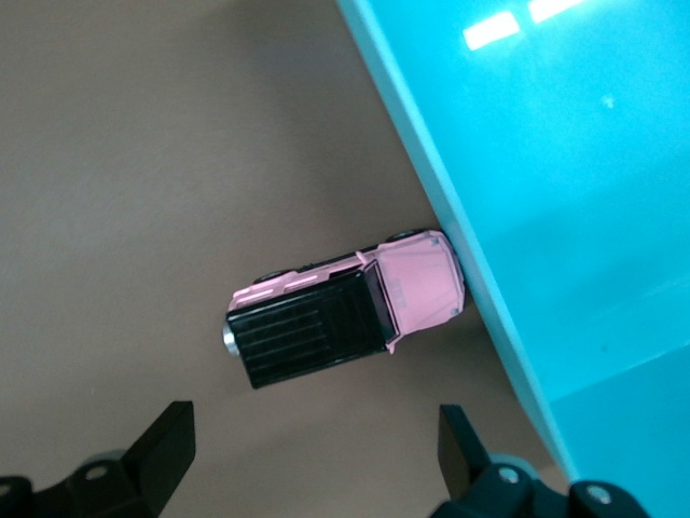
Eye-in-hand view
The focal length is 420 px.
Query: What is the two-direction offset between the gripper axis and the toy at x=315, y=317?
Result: Left by 3 mm and up by 32 mm
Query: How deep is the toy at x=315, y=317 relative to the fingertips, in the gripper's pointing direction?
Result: ~24 mm
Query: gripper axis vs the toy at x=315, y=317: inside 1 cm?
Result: No
